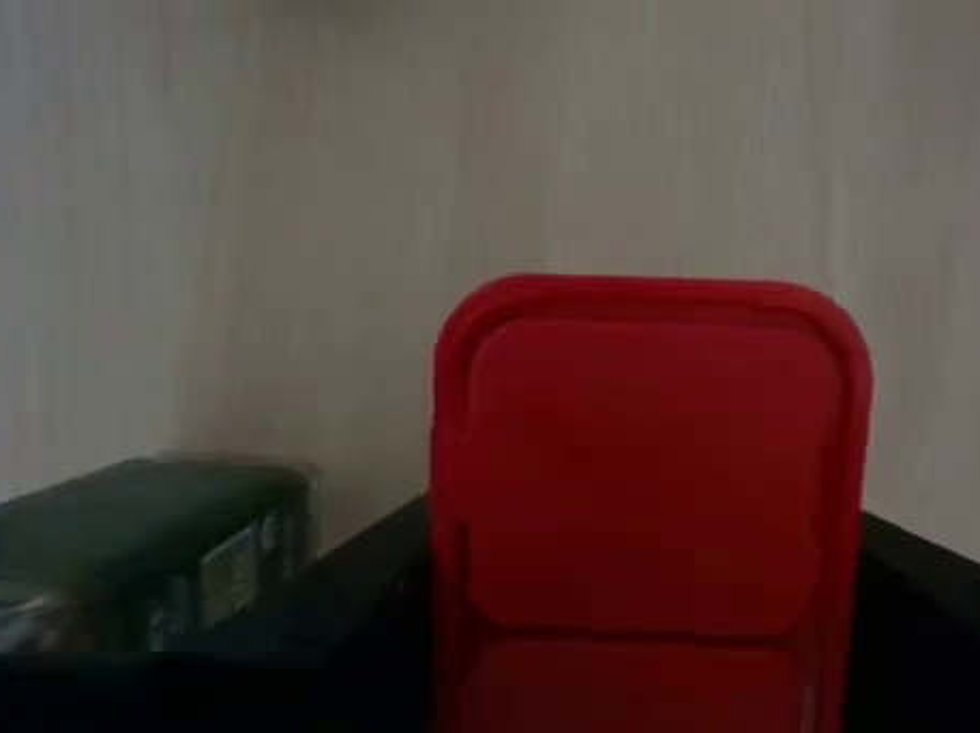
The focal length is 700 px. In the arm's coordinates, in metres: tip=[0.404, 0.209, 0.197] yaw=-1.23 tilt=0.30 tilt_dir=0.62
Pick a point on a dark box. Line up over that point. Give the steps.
Dark box: pixel (131, 545)
Where the gripper would land: (626, 514)
Gap right in the image ≈ -0.068 m
Gap up in the image ≈ 0.000 m
Image right, in the arm's axes = (cos(yaw), sin(yaw)) = (cos(-1.23), sin(-1.23)) = (0.334, -0.942)
Image up, in the arm's axes = (-sin(yaw), cos(yaw)) = (0.942, 0.334)
Move = gap right × image right + gap up × image up = -0.068 × (0.334, -0.942) + 0.000 × (0.942, 0.334) = (-0.023, 0.064) m
Goal = tip + move = (0.404, 0.209) + (-0.023, 0.064) = (0.381, 0.273) m
Length of the move = √((-0.023)² + 0.064²) = 0.068 m
Lined up already (within 0.02 m)? 0.068 ≥ 0.02, so no
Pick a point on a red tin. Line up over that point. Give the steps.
Red tin: pixel (648, 459)
Where the gripper would land: (626, 514)
Gap right in the image ≈ 0.002 m
Gap up in the image ≈ 0.015 m
Image right, in the arm's axes = (cos(yaw), sin(yaw)) = (cos(-1.23), sin(-1.23)) = (0.334, -0.942)
Image up, in the arm's axes = (-sin(yaw), cos(yaw)) = (0.942, 0.334)
Move = gap right × image right + gap up × image up = 0.002 × (0.334, -0.942) + 0.015 × (0.942, 0.334) = (0.015, 0.003) m
Goal = tip + move = (0.404, 0.209) + (0.015, 0.003) = (0.419, 0.212) m
Length of the move = √(0.015² + 0.003²) = 0.015 m
Lined up already (within 0.02 m)? 0.015 < 0.02, so yes
